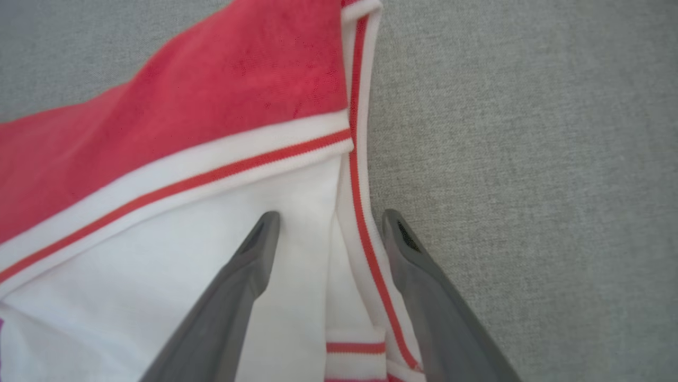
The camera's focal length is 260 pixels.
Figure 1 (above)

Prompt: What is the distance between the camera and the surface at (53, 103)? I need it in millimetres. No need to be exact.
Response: 146

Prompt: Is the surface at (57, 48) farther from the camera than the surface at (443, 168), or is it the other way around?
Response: surface at (57, 48)

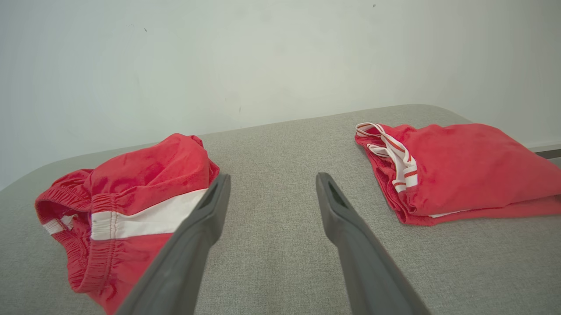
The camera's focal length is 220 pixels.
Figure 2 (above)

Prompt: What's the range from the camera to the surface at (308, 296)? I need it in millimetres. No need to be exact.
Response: 178

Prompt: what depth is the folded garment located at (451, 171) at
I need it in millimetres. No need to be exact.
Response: 218

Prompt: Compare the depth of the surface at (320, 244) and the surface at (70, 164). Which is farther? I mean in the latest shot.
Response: surface at (70, 164)

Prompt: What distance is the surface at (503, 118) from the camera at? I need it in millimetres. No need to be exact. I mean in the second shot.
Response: 626

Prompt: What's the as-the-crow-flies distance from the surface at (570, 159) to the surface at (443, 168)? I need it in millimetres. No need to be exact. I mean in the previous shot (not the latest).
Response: 51

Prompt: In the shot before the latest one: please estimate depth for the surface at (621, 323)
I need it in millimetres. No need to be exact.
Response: 94

